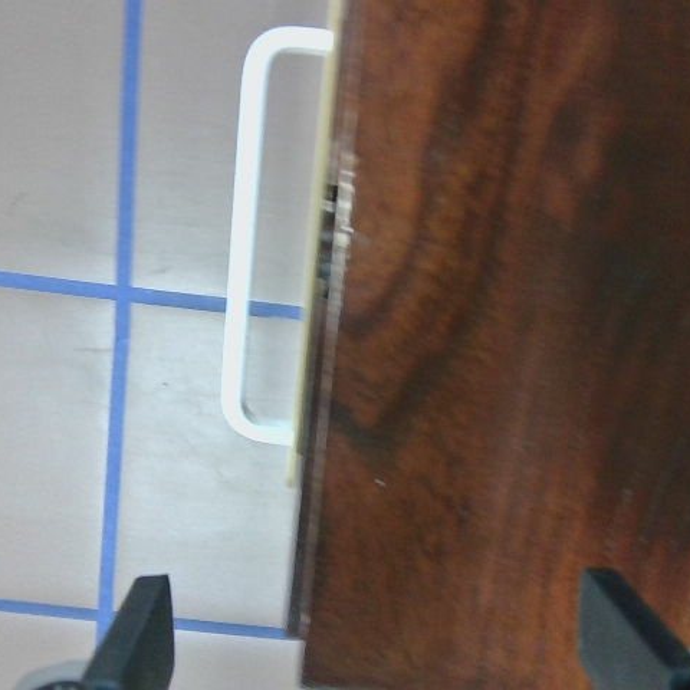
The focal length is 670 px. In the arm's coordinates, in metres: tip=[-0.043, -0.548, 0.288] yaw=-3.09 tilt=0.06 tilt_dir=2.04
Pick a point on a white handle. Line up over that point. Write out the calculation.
White handle: at (283, 39)
Spot straight below the gripper: (348, 468)
Offset right in the image ≈ -0.024 m
Offset up in the image ≈ 0.200 m
Image right, in the arm's axes = (cos(yaw), sin(yaw)) = (cos(-3.09), sin(-3.09)) = (-0.999, -0.052)
Image up, in the arm's axes = (-sin(yaw), cos(yaw)) = (0.052, -0.999)
Move = offset right × image right + offset up × image up = -0.024 × (-0.999, -0.052) + 0.200 × (0.052, -0.999) = (0.034, -0.199) m
Goal = tip + move = (-0.043, -0.548) + (0.034, -0.199) = (-0.009, -0.747) m
Distance to move = √(0.034² + (-0.199)²) = 0.202 m
Lined up to begin with (within 0.02 m)? 0.202 ≥ 0.02, so no
